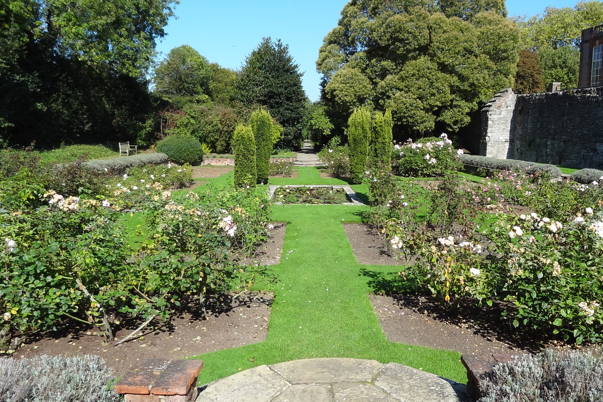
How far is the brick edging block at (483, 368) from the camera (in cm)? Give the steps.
Opposite edges: (461, 355), (518, 355)
Real size ≈ 34.6 cm
Apparent size = 518 − 461 = 57 px
Focal length ≈ 440 px
Depth = focal length × real size ÷ apparent size = 440 × 34.6 ÷ 57 = 267.1 cm
